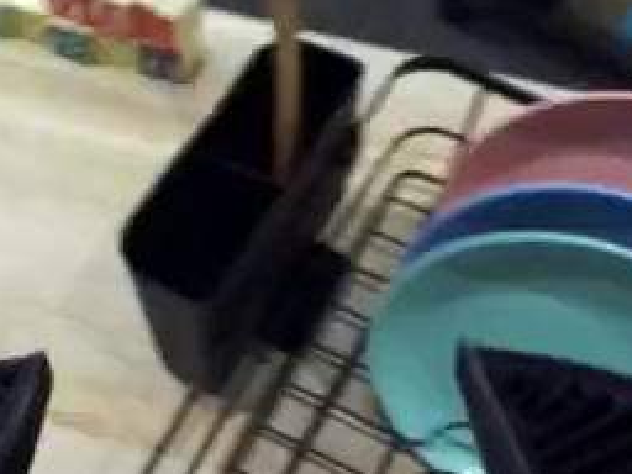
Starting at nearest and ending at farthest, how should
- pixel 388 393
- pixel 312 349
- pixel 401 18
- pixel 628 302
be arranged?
pixel 628 302 < pixel 388 393 < pixel 312 349 < pixel 401 18

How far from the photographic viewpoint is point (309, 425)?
0.470m

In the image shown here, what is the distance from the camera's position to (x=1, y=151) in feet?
1.800

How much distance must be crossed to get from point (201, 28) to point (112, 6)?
0.059 m

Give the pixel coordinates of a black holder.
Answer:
[233, 228]

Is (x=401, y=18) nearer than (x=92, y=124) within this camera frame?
No

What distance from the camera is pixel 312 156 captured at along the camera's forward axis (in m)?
0.411

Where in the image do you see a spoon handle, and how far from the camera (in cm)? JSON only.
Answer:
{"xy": [282, 6], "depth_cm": 43.3}

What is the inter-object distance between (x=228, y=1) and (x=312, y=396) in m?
1.604

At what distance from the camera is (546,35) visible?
6.103 ft

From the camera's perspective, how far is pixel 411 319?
42.5cm

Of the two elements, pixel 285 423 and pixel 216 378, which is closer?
pixel 216 378

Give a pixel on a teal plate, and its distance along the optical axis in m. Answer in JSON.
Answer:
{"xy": [554, 327], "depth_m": 0.399}

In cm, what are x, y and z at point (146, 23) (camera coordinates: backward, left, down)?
(-55.7, 10.5, -13.1)

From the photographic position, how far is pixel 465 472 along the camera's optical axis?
0.450 m

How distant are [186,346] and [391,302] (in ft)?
0.313

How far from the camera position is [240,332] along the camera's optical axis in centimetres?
41.8

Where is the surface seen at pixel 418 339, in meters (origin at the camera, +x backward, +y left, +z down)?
(-0.431, -0.048, 0.049)

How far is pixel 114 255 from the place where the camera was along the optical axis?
1.694ft
